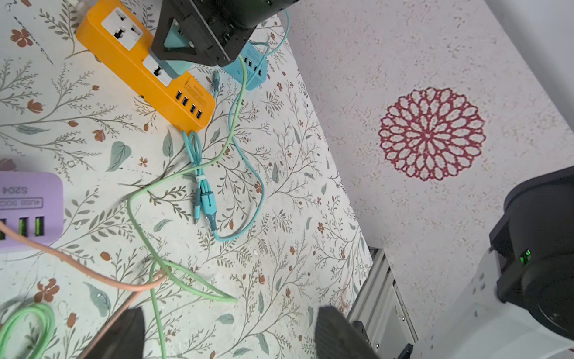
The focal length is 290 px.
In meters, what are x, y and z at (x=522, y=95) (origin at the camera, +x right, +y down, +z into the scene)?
(0.370, -0.130, 0.536)

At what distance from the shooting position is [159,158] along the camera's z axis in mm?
298

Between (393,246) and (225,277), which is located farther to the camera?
(393,246)

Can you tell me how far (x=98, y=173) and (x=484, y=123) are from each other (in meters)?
0.612

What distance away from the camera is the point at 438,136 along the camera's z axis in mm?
609

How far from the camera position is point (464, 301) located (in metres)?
0.337

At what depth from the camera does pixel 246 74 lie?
41.9cm

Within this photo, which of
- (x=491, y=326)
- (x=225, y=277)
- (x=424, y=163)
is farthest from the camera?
(x=424, y=163)

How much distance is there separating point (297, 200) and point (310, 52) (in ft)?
1.155

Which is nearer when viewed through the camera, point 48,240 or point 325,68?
point 48,240

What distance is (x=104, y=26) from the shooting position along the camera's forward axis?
0.242 meters

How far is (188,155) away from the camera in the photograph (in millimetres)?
330

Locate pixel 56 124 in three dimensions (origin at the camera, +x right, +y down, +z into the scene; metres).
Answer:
(-0.199, -0.044, 0.221)

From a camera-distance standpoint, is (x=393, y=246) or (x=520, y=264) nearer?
(x=520, y=264)

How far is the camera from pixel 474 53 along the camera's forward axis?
21.49 inches

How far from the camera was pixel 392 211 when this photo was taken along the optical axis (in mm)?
693

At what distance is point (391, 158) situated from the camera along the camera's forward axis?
662 millimetres

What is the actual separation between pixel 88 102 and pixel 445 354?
42.6 cm

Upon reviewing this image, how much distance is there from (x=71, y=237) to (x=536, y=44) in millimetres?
324

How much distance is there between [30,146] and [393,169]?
62.7 centimetres

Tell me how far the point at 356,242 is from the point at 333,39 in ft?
1.313

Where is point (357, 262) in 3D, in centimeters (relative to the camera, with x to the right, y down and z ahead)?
(12.5, 14.4, 59.5)

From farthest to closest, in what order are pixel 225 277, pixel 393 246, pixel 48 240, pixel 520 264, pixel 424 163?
pixel 393 246
pixel 424 163
pixel 225 277
pixel 520 264
pixel 48 240
